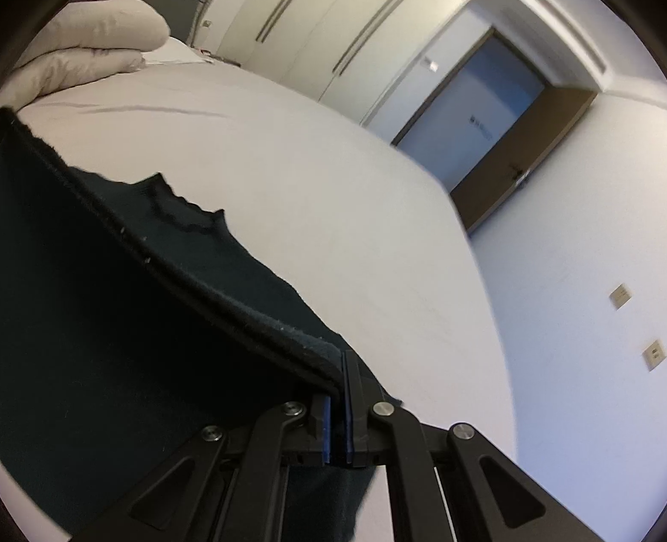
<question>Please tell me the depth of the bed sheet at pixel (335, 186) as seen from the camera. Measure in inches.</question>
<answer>19.3</answer>
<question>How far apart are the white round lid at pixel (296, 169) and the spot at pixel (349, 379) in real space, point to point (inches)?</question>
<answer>not in frame</answer>
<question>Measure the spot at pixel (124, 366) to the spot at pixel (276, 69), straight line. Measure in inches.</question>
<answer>90.9</answer>
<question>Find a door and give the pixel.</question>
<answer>(493, 105)</answer>
